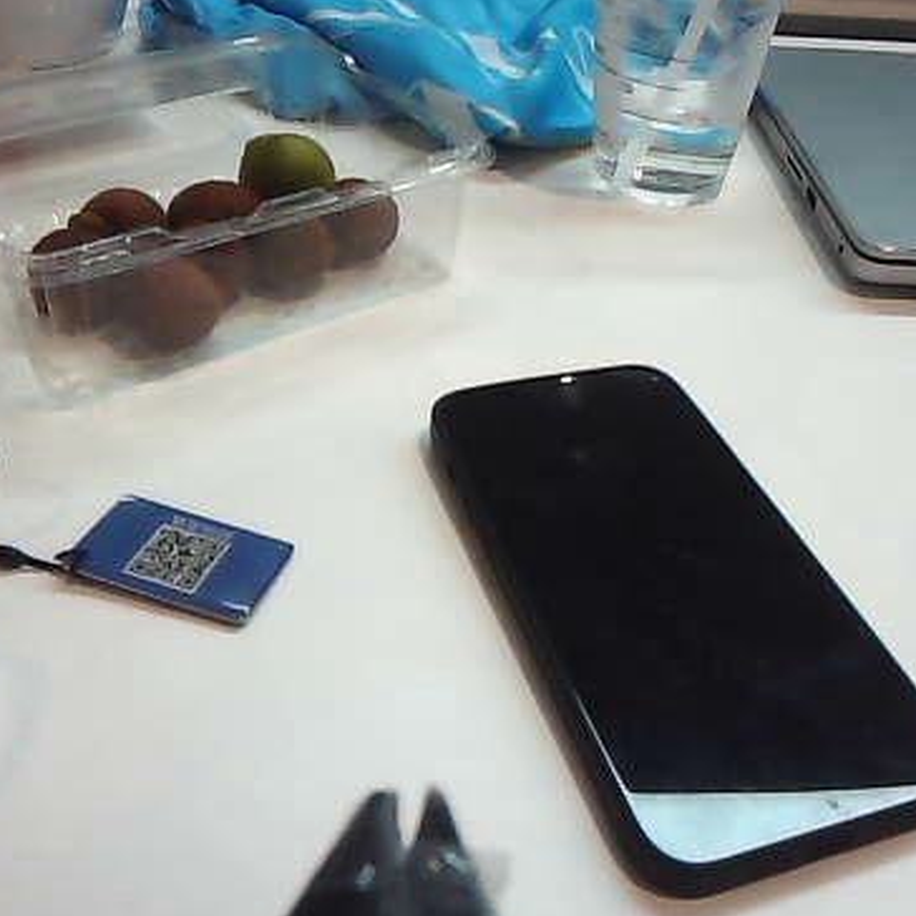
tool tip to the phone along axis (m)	0.153
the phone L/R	right
